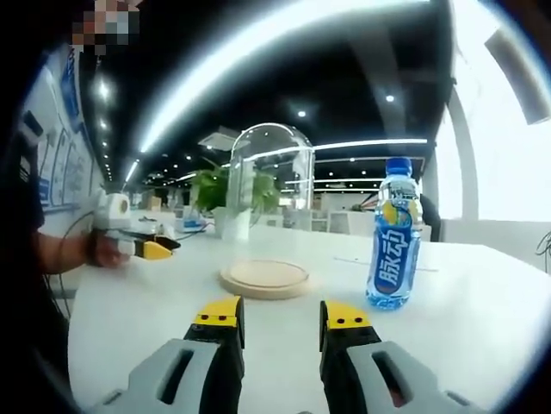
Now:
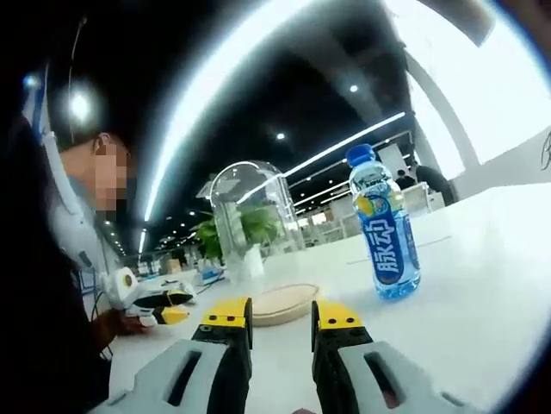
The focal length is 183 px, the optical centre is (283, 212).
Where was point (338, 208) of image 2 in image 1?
[328, 201]
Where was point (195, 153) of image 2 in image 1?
[213, 101]
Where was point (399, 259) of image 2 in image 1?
[400, 273]
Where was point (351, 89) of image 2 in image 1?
[387, 98]
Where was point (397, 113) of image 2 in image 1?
[419, 138]
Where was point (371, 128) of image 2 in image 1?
[389, 140]
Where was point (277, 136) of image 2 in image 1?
[298, 113]
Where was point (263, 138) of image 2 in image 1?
[281, 110]
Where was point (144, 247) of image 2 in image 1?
[131, 178]
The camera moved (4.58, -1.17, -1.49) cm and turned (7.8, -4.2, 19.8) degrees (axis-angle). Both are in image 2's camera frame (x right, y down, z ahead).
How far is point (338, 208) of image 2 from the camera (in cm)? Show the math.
Match in image 1: (328, 201)
Lens distortion: small
Without the rotation = (328, 201) rotated by (-7.8, 4.2, -19.8) degrees = (340, 208)
Shift in x = 340 - 338 = 2 px, too small to triangulate
Depth by eye ≈ 524.3 cm
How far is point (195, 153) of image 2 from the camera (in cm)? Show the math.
Match in image 1: (213, 101)
Lens distortion: too large to triangulate
Depth by eye ≈ 279.8 cm
